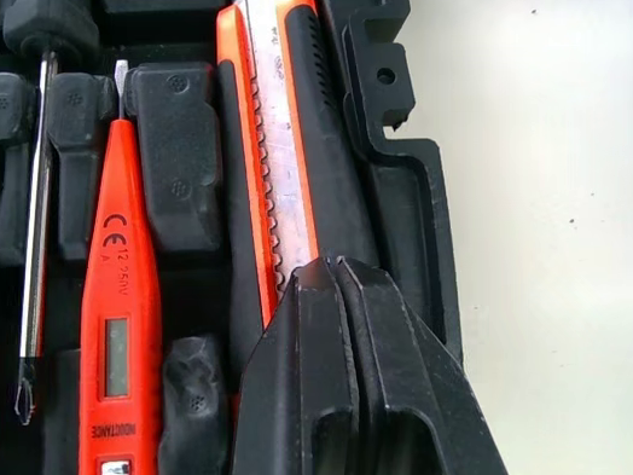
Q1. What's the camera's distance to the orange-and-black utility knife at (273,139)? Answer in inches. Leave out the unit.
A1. 4.7

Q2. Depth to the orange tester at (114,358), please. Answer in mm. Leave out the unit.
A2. 101

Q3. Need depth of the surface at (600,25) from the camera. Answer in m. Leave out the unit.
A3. 0.167

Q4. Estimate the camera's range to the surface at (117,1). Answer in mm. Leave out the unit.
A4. 131

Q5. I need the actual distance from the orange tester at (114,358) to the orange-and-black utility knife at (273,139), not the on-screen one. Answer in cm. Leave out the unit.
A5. 6.3

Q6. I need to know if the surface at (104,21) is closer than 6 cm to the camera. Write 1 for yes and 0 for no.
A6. 0

